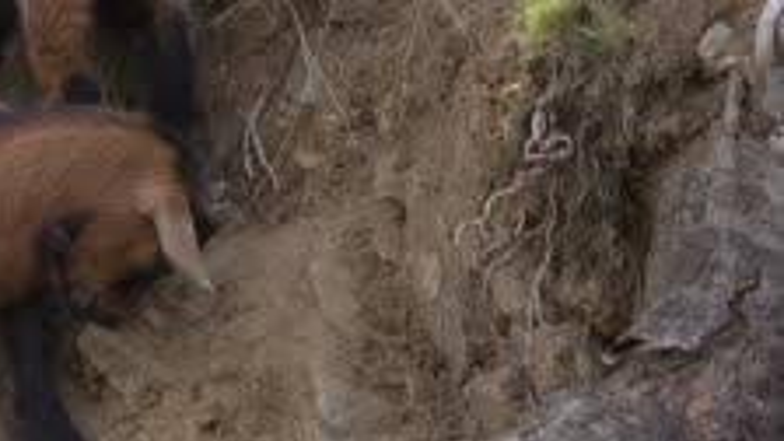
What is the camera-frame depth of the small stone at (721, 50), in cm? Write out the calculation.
Edge pixels: (714, 22), (726, 71)
True span across the view: about 10.9 cm
Span in the image = sqrt((726 - 714)^2 + (71 - 22)^2) = 50 px
Focal length: about 4830 px
Depth = focal length * true span / span in the image = 4830 * 10.9 / 50 = 1052.9 cm
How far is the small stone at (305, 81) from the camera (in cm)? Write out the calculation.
Edge pixels: (300, 55), (300, 106)
True span across the view: about 13.2 cm
Span in the image = 106 - 55 = 51 px
Depth = focal length * true span / span in the image = 4830 * 13.2 / 51 = 1250.1 cm
